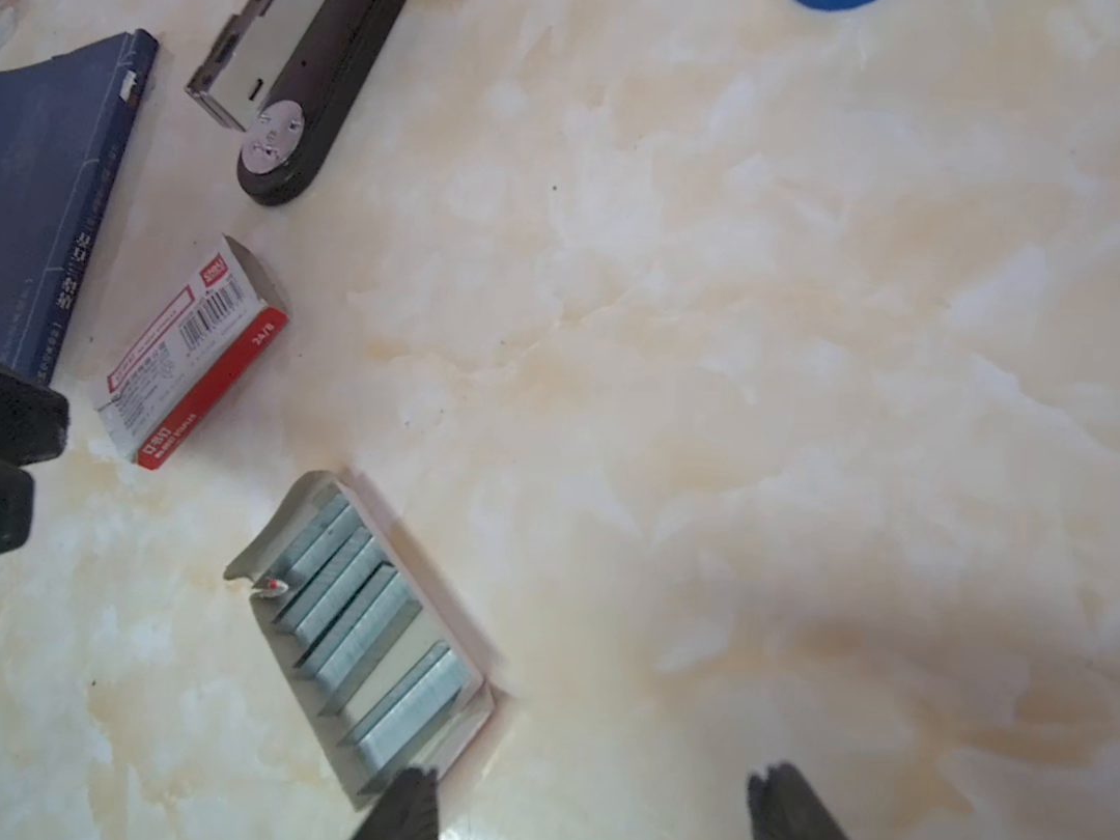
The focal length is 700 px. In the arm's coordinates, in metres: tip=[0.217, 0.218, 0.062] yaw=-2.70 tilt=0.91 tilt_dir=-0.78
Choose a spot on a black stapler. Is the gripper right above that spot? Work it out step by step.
Black stapler: pixel (333, 9)
Where the gripper would land: (695, 768)
Gap right in the image ~ -0.122 m
Gap up in the image ~ 0.240 m
Image right, in the arm's axes = (cos(yaw), sin(yaw)) = (cos(-2.70), sin(-2.70)) = (-0.904, -0.427)
Image up, in the arm's axes = (-sin(yaw), cos(yaw)) = (0.427, -0.904)
Move = gap right * image right + gap up * image up = -0.122 * (-0.904, -0.427) + 0.240 * (0.427, -0.904) = (0.213, -0.165) m
Goal = tip + move = (0.217, 0.218) + (0.213, -0.165) = (0.430, 0.053) m
Distance to move = sqrt(0.213**2 + (-0.165)**2) = 0.269 m
Lined up (within 0.02 m)? 0.269 >= 0.02, so no
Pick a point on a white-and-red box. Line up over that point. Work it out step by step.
White-and-red box: pixel (193, 352)
Where the gripper would land: (695, 768)
Gap right in the image ~ -0.158 m
Gap up in the image ~ 0.112 m
Image right, in the arm's axes = (cos(yaw), sin(yaw)) = (cos(-2.70), sin(-2.70)) = (-0.904, -0.427)
Image up, in the arm's axes = (-sin(yaw), cos(yaw)) = (0.427, -0.904)
Move = gap right * image right + gap up * image up = -0.158 * (-0.904, -0.427) + 0.112 * (0.427, -0.904) = (0.191, -0.034) m
Goal = tip + move = (0.217, 0.218) + (0.191, -0.034) = (0.408, 0.184) m
Distance to move = sqrt(0.191**2 + (-0.034)**2) = 0.194 m
Lined up before moving (within 0.02 m)? 0.194 >= 0.02, so no
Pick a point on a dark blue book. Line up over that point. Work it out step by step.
Dark blue book: pixel (11, 217)
Where the gripper would land: (695, 768)
Gap right in the image ~ -0.294 m
Gap up in the image ~ 0.200 m
Image right, in the arm's axes = (cos(yaw), sin(yaw)) = (cos(-2.70), sin(-2.70)) = (-0.904, -0.427)
Image up, in the arm's axes = (-sin(yaw), cos(yaw)) = (0.427, -0.904)
Move = gap right * image right + gap up * image up = -0.294 * (-0.904, -0.427) + 0.200 * (0.427, -0.904) = (0.351, -0.055) m
Goal = tip + move = (0.217, 0.218) + (0.351, -0.055) = (0.568, 0.163) m
Distance to move = sqrt(0.351**2 + (-0.055)**2) = 0.355 m
Lined up before moving (within 0.02 m)? 0.355 >= 0.02, so no
